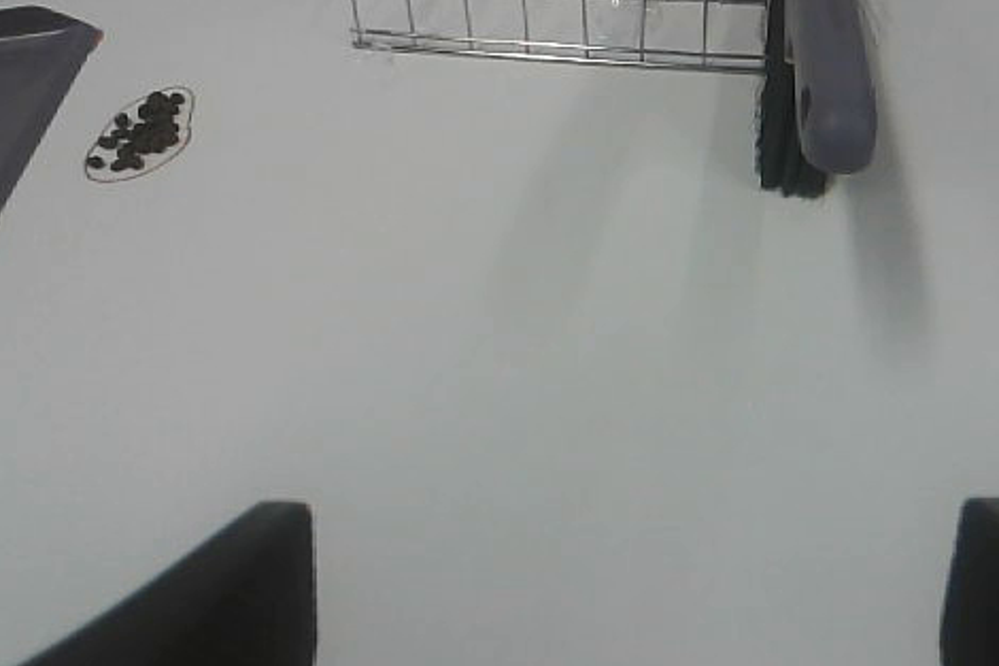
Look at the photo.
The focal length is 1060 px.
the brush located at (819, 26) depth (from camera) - 17.2in
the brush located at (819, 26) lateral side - right
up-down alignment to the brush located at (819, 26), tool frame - 0.8in up
